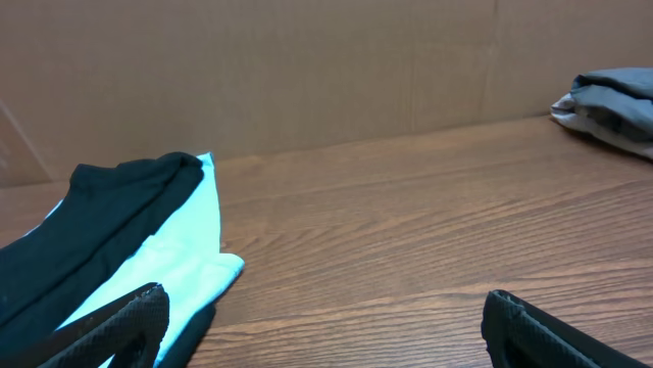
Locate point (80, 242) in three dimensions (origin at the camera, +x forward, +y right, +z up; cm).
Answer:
(37.6, -28.4, -6.6)

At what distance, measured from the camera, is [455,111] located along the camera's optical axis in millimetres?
631

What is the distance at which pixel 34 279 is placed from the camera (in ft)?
1.089

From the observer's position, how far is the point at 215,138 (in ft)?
1.943

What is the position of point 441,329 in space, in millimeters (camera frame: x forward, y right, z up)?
(272, 93, -119)

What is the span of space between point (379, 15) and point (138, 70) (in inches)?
15.28

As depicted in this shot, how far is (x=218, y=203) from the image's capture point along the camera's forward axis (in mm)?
478

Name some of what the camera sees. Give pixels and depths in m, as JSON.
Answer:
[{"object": "brown cardboard wall", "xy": [306, 72], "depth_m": 0.552}]

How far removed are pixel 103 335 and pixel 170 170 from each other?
0.490m

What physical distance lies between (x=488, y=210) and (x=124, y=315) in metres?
0.409

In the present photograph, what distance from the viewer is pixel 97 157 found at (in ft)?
1.909

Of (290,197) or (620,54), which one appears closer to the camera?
(290,197)

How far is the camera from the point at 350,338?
272 millimetres

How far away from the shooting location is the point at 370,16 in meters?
0.520

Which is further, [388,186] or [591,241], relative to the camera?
[388,186]

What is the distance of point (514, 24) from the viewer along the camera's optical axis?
1.844 feet

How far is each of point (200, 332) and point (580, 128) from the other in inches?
25.40
